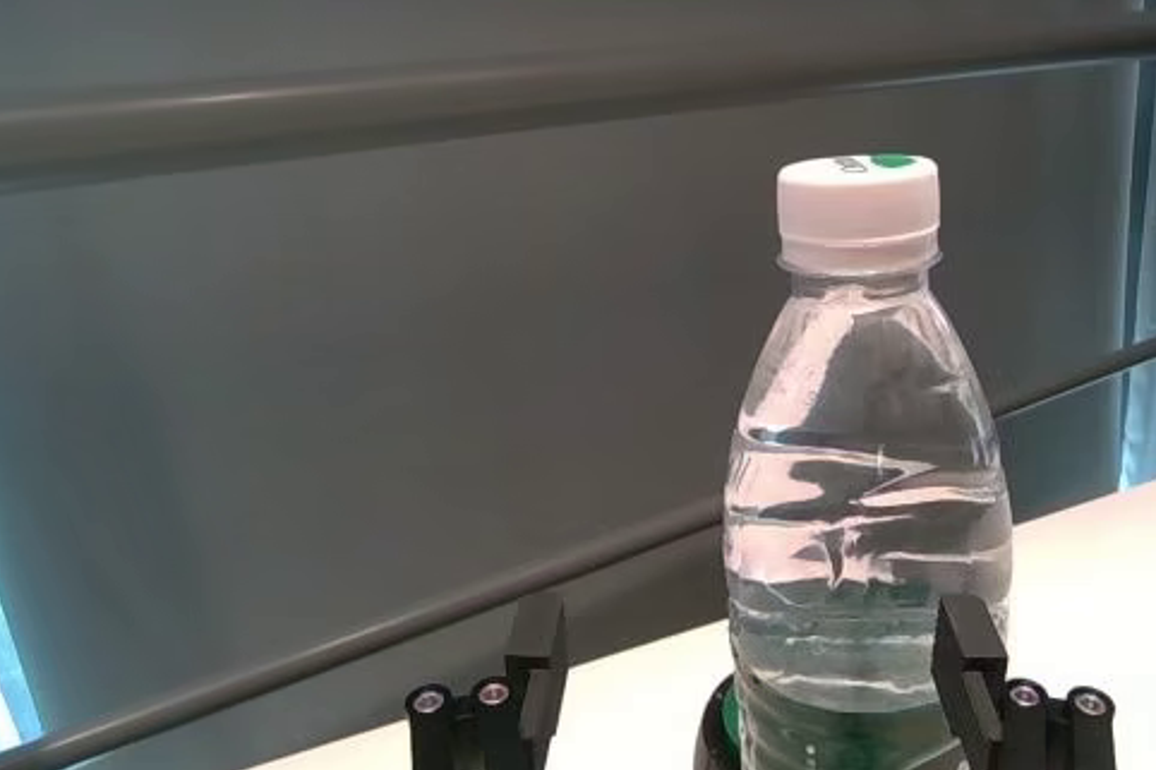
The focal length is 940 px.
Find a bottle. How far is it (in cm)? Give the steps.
Position in the image: (867, 497)
Edge pixels: (725, 490), (1006, 490)
Apparent size = 1006 − 725 = 281 px
Actual size ≈ 5.8 cm
Depth = focal length × actual size ÷ apparent size = 940 × 5.8 ÷ 281 = 19.4 cm
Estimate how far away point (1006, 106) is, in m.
1.085
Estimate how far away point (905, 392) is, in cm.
18.2
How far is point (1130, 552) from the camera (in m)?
0.460
